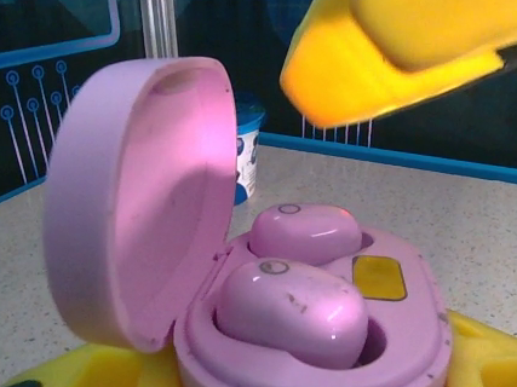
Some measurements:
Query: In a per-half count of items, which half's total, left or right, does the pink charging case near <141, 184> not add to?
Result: right
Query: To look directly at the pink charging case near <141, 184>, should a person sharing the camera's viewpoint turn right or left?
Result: left
